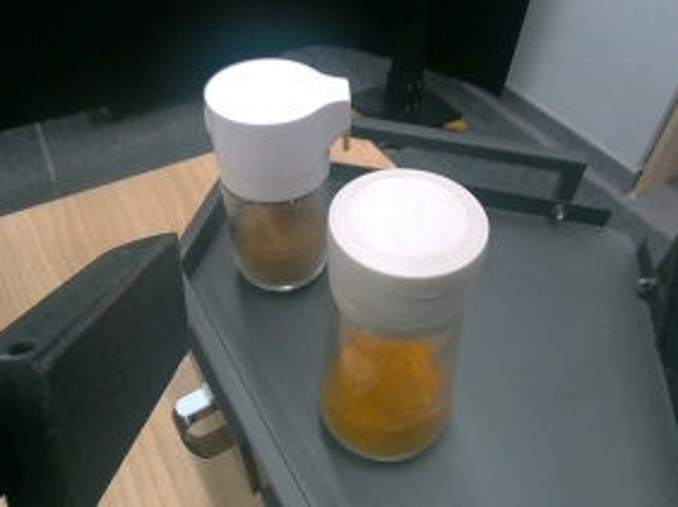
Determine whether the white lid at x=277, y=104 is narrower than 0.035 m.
No.

